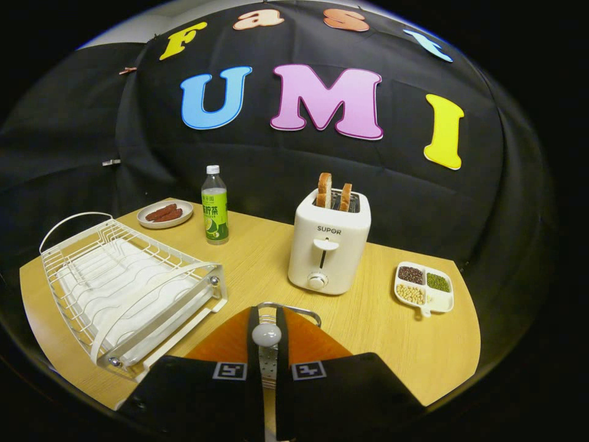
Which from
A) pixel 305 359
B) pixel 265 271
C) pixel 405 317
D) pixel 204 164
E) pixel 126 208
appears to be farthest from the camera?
pixel 126 208

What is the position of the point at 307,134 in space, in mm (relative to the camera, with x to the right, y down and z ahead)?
(45, -298, 556)

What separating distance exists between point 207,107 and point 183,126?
0.136 metres

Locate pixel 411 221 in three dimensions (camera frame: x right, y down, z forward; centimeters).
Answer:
(39.3, -0.3, 59.2)

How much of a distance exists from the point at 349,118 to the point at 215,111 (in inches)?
17.53

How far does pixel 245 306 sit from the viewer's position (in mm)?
286

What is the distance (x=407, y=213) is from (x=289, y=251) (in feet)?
1.365

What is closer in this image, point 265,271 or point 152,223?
point 265,271

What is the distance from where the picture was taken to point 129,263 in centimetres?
31.5

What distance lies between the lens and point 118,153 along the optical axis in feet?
2.148

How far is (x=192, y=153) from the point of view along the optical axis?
0.653 meters

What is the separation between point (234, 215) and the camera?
0.654 metres

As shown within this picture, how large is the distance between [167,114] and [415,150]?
938 millimetres

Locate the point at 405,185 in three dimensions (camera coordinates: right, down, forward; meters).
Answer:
(0.351, -0.129, 0.557)

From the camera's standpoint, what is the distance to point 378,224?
2.036ft

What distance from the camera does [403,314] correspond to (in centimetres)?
28.8

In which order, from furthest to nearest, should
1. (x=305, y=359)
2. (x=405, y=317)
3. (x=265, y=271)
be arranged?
(x=265, y=271) → (x=405, y=317) → (x=305, y=359)

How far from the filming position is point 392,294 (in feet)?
1.119

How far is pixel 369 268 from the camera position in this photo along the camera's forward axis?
43.0 centimetres

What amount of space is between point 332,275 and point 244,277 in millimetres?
166

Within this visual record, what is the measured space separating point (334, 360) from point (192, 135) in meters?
0.814

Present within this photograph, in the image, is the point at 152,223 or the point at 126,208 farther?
the point at 126,208

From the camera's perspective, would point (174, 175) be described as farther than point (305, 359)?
Yes
